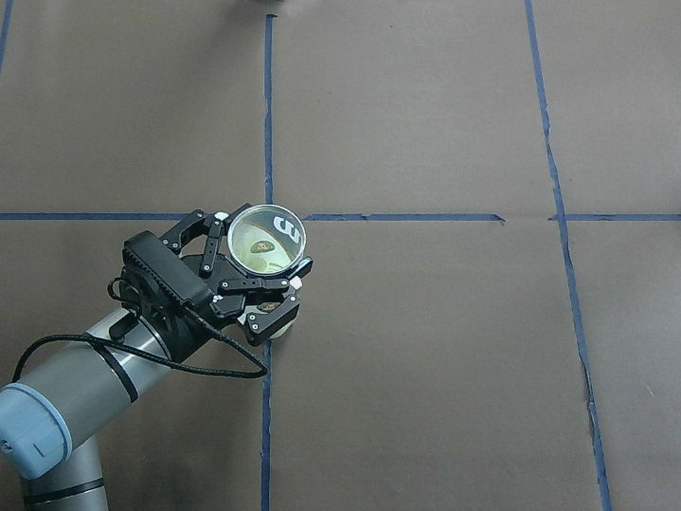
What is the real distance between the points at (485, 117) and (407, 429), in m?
0.472
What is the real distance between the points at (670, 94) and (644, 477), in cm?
56.5
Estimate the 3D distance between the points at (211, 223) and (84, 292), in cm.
27.6
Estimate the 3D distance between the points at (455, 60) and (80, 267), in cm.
62.2
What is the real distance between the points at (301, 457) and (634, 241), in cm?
53.2
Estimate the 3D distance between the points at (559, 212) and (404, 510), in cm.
45.2
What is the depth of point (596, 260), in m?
0.879
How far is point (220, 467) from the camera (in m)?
0.780
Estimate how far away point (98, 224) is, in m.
0.891
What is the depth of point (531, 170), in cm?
93.0
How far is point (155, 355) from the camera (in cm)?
57.3
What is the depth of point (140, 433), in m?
0.793
